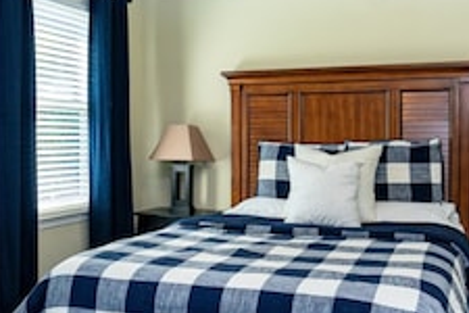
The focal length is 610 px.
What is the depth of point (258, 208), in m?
3.70
